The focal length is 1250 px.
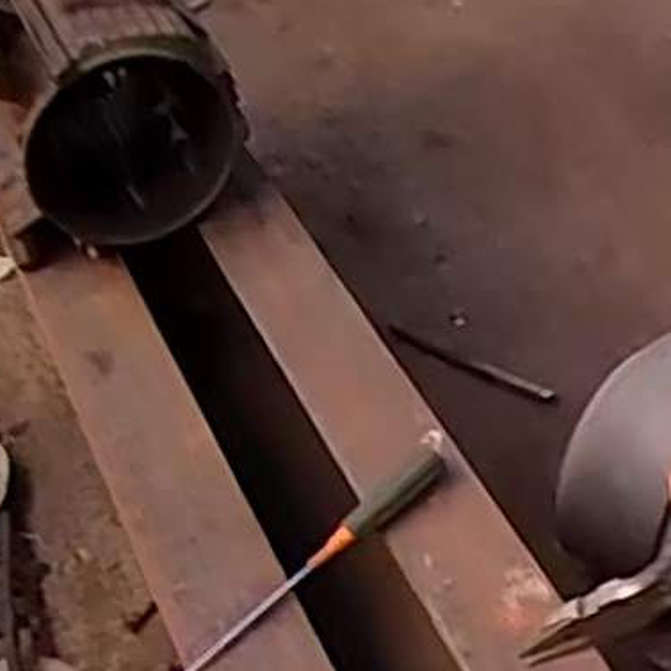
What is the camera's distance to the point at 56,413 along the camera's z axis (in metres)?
1.47

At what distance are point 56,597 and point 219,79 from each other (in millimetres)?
585

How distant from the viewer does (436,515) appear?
2.679 feet

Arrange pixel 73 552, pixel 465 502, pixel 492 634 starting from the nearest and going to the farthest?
pixel 492 634
pixel 465 502
pixel 73 552

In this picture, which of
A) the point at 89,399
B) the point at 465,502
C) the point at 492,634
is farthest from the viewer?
the point at 89,399

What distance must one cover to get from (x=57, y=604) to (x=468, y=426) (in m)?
0.47

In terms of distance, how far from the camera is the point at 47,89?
37.37 inches

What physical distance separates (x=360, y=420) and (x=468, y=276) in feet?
2.59

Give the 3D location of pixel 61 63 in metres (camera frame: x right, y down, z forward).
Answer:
(-0.199, -0.198, 0.947)

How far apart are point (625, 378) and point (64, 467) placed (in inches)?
25.12

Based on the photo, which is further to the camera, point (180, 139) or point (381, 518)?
point (180, 139)

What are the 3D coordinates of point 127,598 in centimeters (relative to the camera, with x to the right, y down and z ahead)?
(-20.6, 26.2, 124.8)

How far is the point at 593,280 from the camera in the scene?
161.3 centimetres

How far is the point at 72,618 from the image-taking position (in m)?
1.26

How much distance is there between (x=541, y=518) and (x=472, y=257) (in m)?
0.49

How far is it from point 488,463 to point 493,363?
184mm

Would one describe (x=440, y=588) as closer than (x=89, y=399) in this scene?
Yes

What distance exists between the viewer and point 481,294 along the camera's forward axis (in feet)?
5.22

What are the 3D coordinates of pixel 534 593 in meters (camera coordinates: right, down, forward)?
(0.124, 0.161, 0.770)

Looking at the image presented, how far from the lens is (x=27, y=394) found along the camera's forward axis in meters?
1.52

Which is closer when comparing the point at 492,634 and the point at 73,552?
the point at 492,634

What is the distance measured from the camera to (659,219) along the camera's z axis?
162.3cm

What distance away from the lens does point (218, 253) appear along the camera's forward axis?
104.1cm
